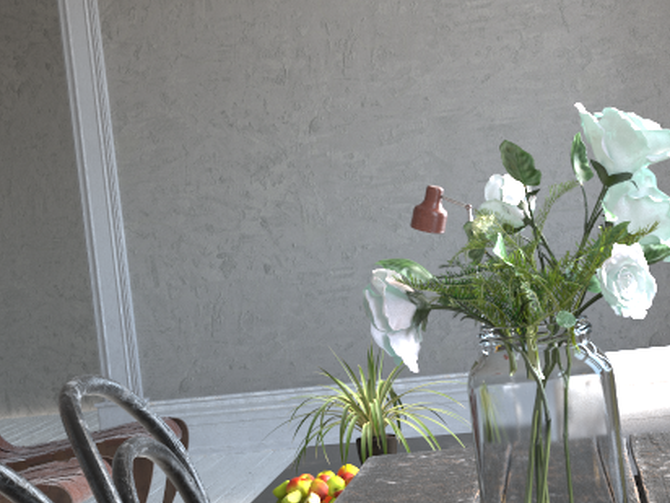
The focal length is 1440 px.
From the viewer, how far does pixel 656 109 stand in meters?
6.63

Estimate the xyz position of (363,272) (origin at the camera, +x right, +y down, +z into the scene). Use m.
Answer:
(0.13, 0.10, 6.86)

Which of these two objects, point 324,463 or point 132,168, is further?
point 132,168

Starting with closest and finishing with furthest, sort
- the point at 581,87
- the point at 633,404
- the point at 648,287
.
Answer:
the point at 648,287
the point at 633,404
the point at 581,87

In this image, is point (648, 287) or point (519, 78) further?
point (519, 78)

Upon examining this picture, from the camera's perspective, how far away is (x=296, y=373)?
6.93 meters

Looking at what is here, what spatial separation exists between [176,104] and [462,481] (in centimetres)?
538

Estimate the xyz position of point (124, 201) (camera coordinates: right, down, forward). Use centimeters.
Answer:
(-104, -25, 704)

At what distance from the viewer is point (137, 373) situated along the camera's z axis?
703 centimetres

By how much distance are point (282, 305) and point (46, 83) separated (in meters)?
3.38

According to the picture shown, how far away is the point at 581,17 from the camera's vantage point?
6.66m

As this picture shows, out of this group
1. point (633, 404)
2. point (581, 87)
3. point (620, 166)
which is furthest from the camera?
point (581, 87)

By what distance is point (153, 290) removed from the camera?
703 cm

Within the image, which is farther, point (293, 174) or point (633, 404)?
point (293, 174)

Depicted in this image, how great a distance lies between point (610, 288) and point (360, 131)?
5.65 m

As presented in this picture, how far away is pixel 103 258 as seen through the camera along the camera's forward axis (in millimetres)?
7037

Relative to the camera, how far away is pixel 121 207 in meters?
7.04

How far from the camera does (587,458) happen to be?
1.27m

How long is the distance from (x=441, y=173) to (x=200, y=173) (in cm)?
116

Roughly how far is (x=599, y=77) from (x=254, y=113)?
1.62 m

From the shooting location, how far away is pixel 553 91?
22.0 ft

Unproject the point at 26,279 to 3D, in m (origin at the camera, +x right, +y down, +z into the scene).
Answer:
(-2.07, 0.19, 9.60)

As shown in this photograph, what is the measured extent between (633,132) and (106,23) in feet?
19.6
